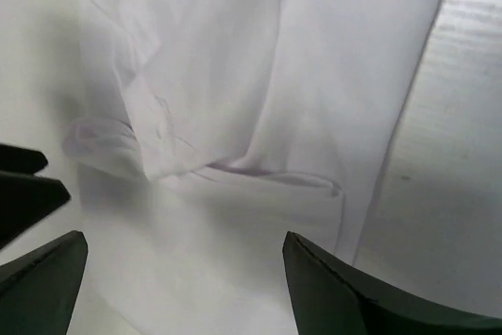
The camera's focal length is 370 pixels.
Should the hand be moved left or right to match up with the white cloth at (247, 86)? From what I can see, right.
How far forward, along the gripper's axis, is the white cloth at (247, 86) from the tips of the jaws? Approximately 8.9 cm.
